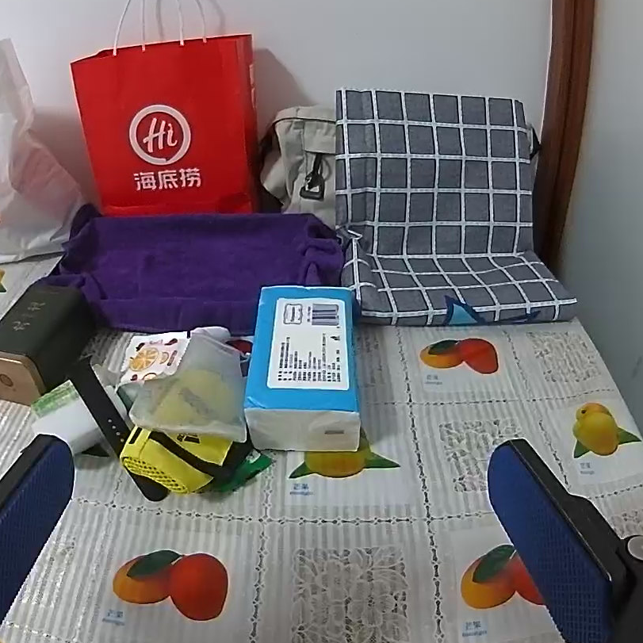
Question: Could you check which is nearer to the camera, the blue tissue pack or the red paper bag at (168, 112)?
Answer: the blue tissue pack

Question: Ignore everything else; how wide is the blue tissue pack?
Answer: around 3.4 inches

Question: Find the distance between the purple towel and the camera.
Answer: around 24.1 inches

